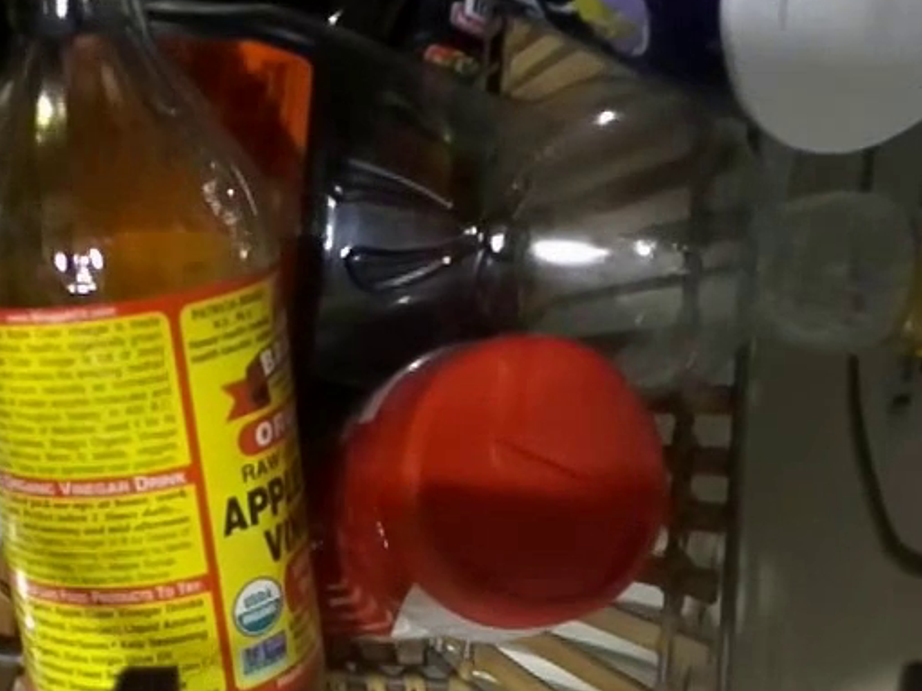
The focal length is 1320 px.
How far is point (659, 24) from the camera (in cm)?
28.3
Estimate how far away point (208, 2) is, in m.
0.319
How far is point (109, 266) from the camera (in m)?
0.245
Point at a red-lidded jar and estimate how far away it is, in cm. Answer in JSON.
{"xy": [516, 482], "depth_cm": 28.1}
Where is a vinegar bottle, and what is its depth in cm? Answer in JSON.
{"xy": [127, 493], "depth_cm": 25.4}
